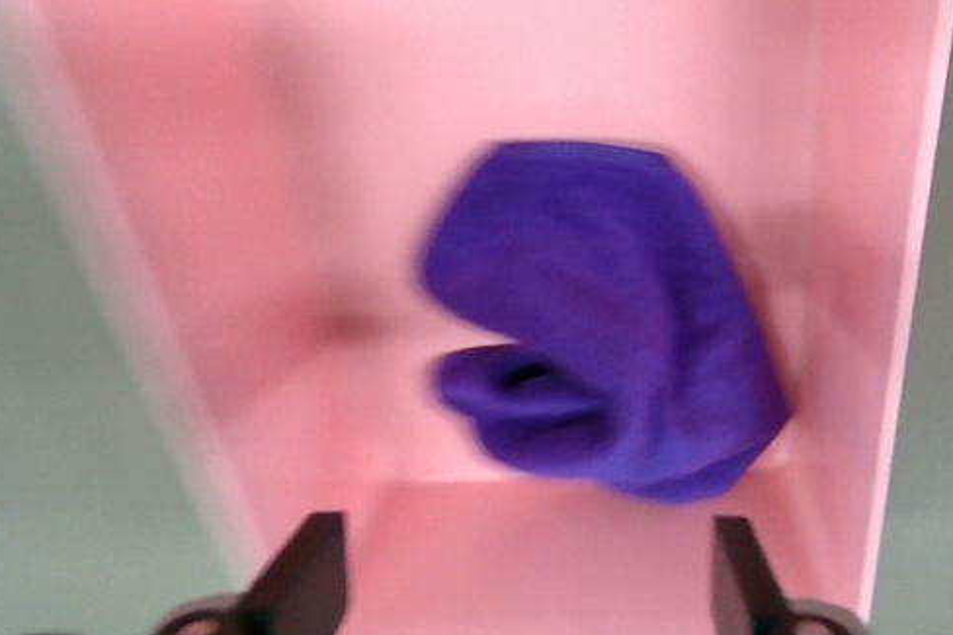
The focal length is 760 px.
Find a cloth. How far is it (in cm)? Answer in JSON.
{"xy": [610, 317], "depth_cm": 29.6}
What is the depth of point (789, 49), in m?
0.29
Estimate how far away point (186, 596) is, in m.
0.46
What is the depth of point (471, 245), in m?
0.32
